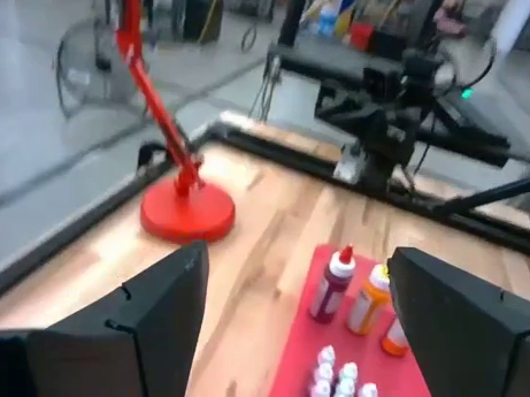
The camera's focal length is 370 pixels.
> If you swept your gaze across the photo from one side edge to the other, which edge, right or left, should you start from to reach the red tray at pixel (392,372) as late as possible?
left
> After a vertical flip (top swapped with bottom), which half of the image would the white cap at pixel (378,277) be in, left or right?
right
